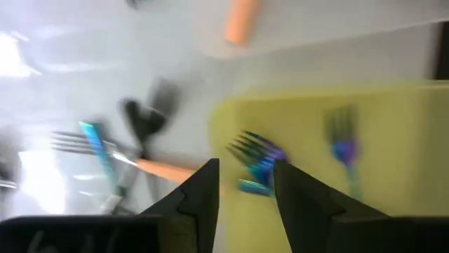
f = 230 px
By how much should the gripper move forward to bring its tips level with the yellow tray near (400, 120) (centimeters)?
9.9 cm
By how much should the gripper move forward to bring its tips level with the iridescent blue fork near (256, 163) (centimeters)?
11.6 cm
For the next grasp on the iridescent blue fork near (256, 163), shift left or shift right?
right
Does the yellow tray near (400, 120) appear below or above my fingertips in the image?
above
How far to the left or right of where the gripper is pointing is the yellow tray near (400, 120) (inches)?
5.8 in to the right
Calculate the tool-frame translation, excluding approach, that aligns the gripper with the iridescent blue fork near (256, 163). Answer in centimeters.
2.1 cm to the right, 6.0 cm down
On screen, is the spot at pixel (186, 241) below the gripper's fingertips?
yes
